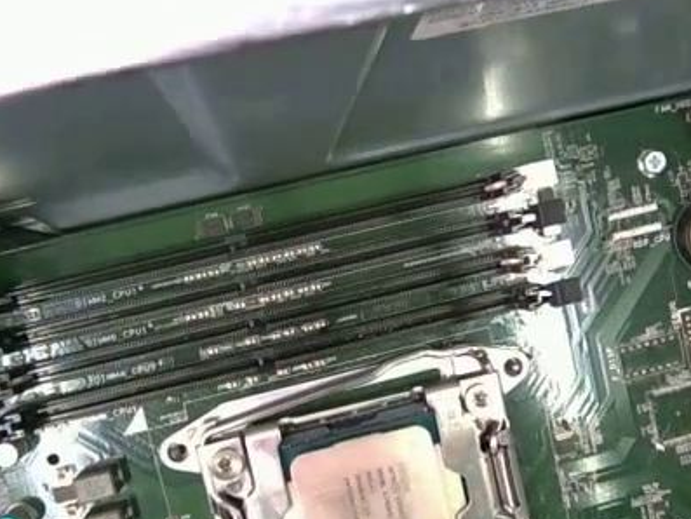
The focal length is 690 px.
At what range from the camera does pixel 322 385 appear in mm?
184

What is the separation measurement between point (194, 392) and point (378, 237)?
64 mm

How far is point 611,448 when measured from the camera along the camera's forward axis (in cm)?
19.4

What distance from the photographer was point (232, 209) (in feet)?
0.60

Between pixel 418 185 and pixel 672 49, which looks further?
pixel 418 185

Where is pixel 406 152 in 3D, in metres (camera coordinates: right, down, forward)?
(0.016, -0.027, 0.179)

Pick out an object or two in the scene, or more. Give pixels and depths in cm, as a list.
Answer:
- green motherboard [670,378]: 19.6 cm
- metal-framed socket [484,404]: 18.5 cm

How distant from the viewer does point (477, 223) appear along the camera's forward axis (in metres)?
0.19

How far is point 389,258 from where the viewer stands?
7.32 inches

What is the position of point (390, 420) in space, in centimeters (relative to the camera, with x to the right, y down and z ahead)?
(1.2, 4.3, 18.1)

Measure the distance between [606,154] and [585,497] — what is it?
0.10 meters

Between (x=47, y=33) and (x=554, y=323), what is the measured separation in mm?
175

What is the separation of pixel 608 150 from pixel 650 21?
93 mm

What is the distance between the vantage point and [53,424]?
0.585 feet

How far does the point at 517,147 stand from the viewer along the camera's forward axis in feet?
0.63

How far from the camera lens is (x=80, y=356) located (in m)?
0.18

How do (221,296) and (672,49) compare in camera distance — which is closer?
(672,49)

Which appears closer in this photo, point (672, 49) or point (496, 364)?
point (672, 49)
